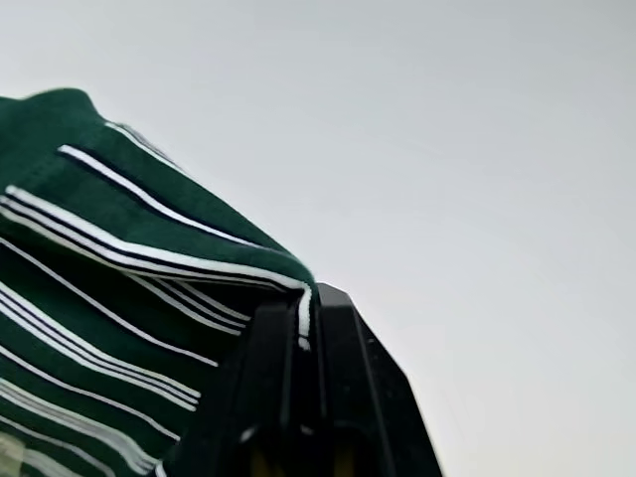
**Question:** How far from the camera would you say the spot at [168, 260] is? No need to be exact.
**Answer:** 3 in

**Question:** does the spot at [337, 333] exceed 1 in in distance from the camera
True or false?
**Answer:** true

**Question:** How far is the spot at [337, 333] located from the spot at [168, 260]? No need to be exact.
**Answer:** 2 in

